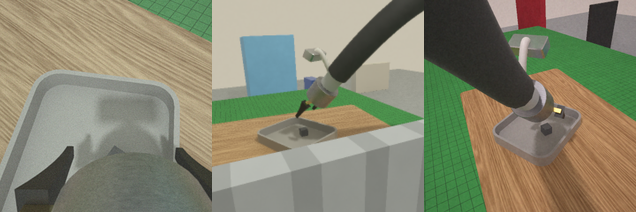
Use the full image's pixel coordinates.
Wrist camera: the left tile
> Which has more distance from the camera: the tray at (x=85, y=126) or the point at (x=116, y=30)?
point at (x=116, y=30)
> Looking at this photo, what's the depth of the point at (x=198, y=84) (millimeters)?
287
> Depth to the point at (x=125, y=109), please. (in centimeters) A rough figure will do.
27
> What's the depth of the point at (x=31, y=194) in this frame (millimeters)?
104
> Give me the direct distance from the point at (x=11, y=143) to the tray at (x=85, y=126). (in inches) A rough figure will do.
3
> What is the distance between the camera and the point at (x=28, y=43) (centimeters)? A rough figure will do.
34
